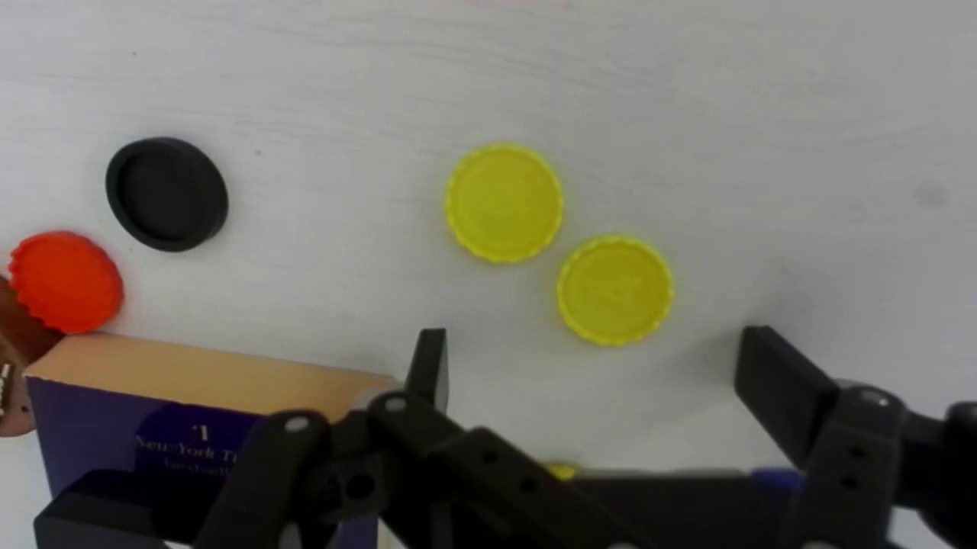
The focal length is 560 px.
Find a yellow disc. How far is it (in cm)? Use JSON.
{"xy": [615, 290], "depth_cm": 15.2}
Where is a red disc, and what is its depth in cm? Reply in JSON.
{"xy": [66, 280], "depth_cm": 17.0}
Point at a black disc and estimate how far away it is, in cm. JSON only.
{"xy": [166, 194], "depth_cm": 15.7}
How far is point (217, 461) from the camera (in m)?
0.159
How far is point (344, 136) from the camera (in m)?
0.149
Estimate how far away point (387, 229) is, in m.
0.158
